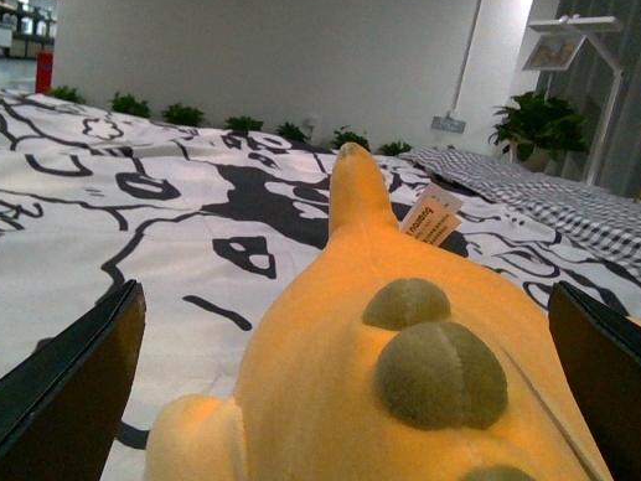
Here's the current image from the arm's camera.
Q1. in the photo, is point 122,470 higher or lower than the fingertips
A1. Point 122,470 is lower in the photo.

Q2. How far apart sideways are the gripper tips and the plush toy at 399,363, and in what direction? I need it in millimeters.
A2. About 10mm to the right, I think.

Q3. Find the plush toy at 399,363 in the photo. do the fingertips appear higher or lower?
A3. The fingertips are higher in the photo.

